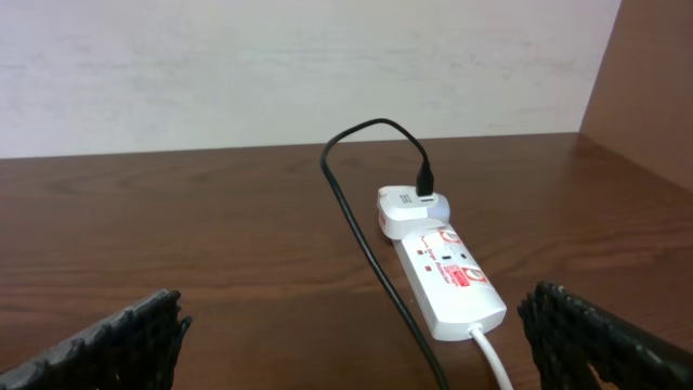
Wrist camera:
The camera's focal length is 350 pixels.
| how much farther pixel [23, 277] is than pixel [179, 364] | 3.1 inches |
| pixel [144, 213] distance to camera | 16.9 inches |
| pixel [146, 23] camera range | 19.4 inches |
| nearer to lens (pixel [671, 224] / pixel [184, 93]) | pixel [671, 224] |
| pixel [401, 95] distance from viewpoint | 23.6 inches |
